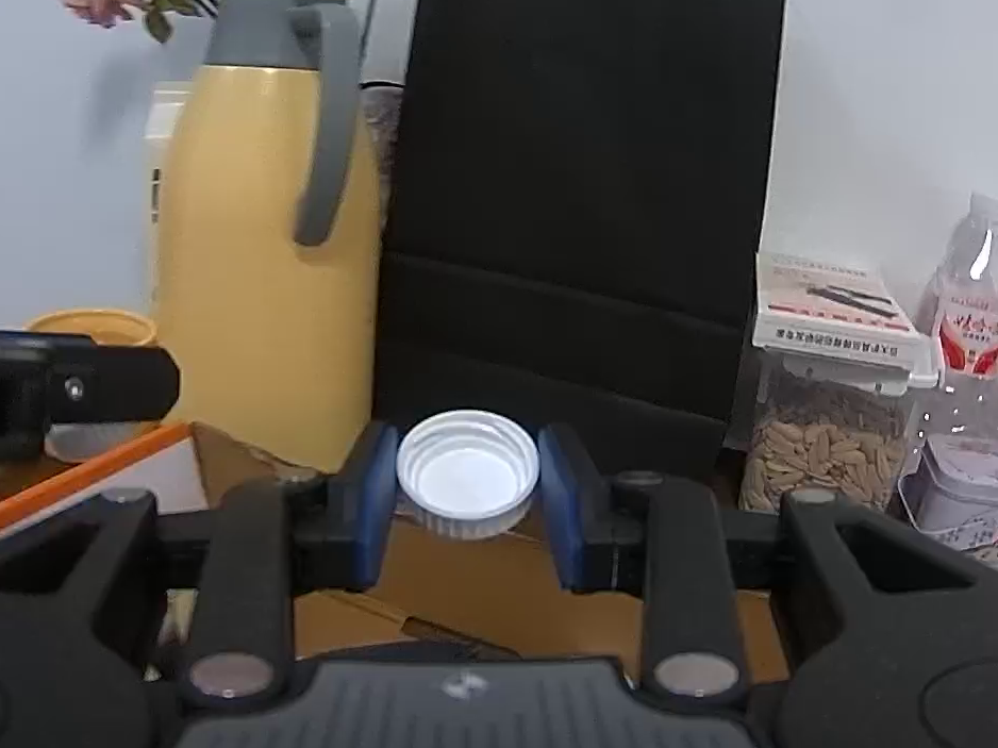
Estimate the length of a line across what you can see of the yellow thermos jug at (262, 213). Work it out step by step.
Real size ≈ 13.1 cm
Opposite edges: (158, 210), (377, 217)
Size in pixels = √((377 − 158)² + (217 − 210)²) = 219 px
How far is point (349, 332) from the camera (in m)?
0.462
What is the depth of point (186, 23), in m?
0.734
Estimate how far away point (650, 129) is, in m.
0.470
